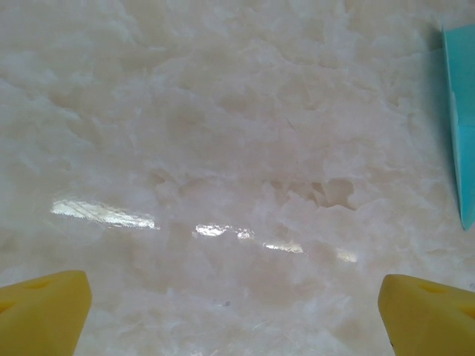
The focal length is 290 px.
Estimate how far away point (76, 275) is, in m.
0.087
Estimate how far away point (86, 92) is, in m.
0.224
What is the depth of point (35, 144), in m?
0.213
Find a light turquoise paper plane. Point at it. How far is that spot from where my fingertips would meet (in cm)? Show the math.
Where the fingertips would meet: at (235, 287), depth: about 9.4 cm
Light turquoise paper plane: at (459, 40), depth: about 28.8 cm
Ahead = object depth - fingertip depth = 28.8 - 9.4 = 19.4 cm
Right of the fingertips: about 22.5 cm
Down from the fingertips: about -17.4 cm
Straight-line distance = sqrt(ahead^2 + right^2 + down^2) = sqrt(19.4^2 + 22.5^2 + (-17.4)^2) = 34.4 cm
